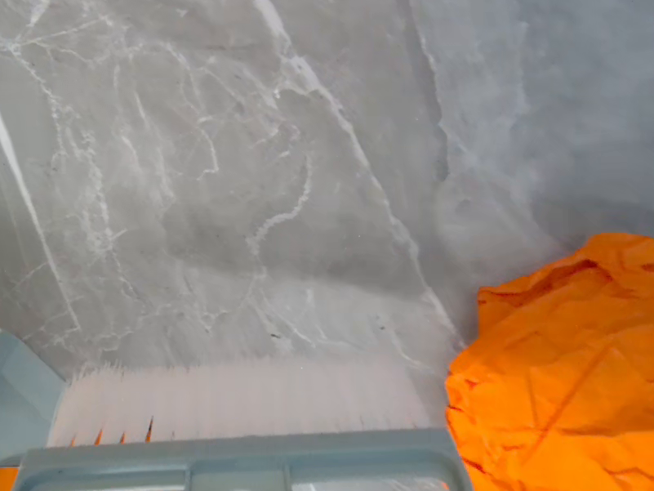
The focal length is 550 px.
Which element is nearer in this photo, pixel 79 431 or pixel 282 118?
pixel 79 431

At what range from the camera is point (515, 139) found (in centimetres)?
22.0

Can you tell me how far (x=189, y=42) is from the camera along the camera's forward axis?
0.776 ft

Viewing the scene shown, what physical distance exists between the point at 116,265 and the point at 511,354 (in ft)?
0.51

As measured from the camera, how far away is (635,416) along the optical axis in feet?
0.59

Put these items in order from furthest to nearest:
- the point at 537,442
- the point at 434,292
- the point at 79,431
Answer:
the point at 434,292
the point at 537,442
the point at 79,431

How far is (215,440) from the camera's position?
0.11 metres

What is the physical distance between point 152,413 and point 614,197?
17.4 centimetres

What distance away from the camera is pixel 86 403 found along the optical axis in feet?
0.42

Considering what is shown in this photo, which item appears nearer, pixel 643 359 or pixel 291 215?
pixel 643 359

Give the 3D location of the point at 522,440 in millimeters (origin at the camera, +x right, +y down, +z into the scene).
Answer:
(60, 59, 179)

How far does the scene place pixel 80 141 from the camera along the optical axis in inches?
9.20

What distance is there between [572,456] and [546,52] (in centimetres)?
13.4

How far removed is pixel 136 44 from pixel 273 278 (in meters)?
0.11

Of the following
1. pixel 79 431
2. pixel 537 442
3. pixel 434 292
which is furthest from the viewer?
pixel 434 292

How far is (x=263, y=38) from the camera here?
0.23m

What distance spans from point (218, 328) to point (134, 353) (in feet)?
0.12

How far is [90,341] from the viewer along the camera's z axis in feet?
0.72

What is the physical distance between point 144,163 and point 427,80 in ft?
0.38

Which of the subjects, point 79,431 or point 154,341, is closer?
point 79,431

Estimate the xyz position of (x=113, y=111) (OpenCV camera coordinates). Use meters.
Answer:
(-0.094, -0.053, 0.235)

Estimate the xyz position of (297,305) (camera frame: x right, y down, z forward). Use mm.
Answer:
(-13, 23, 215)

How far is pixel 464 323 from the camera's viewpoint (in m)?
0.21
